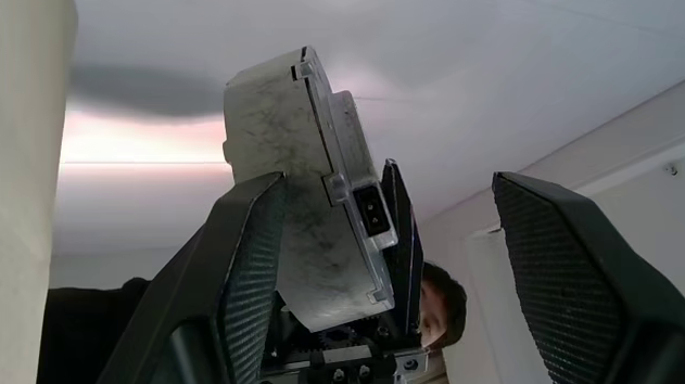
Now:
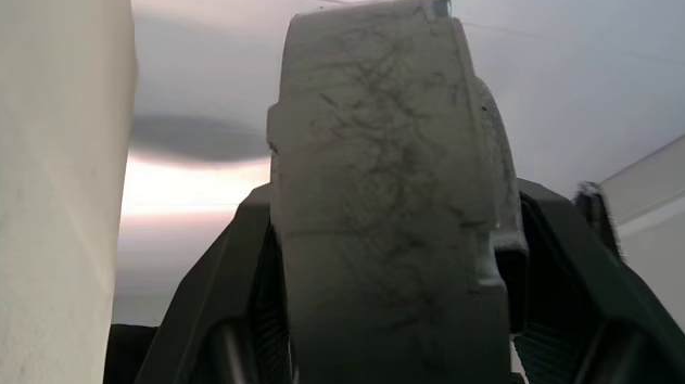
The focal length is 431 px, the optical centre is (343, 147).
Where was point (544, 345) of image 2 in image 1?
on the gripper
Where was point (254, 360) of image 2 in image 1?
on the gripper
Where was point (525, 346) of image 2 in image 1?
on the gripper
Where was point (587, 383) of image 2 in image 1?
on the gripper
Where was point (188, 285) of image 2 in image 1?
on the gripper
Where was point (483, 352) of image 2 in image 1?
on the gripper
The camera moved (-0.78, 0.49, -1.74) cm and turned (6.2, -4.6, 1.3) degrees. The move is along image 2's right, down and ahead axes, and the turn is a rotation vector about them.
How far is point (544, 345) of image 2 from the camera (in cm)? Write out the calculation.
Same point in image 1: it moves with the camera, so can't triangulate
Depth by eye ≈ 6.7 cm
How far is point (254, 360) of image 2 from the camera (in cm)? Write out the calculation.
Same point in image 1: it moves with the camera, so can't triangulate
Depth by eye ≈ 5.8 cm
